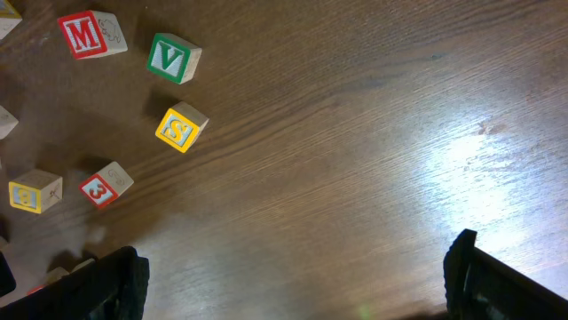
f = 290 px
Of the gripper's right or left sides in the wrist camera view, which one lacks the yellow-faced cube at (184,121)? -> right
Mirror this picture across its vertical midline: is the yellow-faced cube at (184,121) now left or right of centre? -> right
Sweeping sideways from the photo's centre, which direction gets you to the green-faced cube at (174,54) before you hit the edge, right or left? -> left
Would cropping away the left half of the photo leave the green-faced cube at (174,54) in it? -> no
